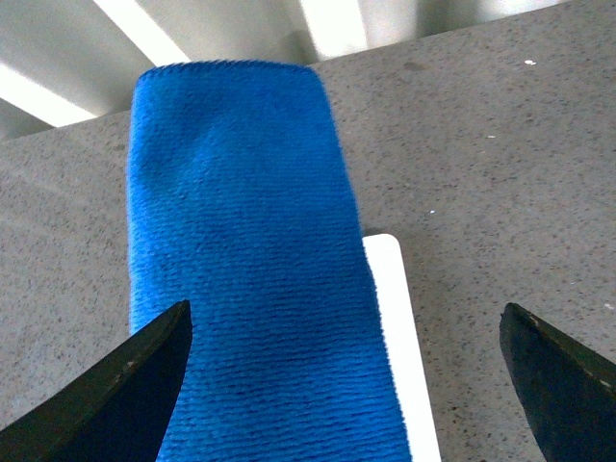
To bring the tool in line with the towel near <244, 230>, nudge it left.
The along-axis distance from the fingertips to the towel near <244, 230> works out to 4 centimeters.
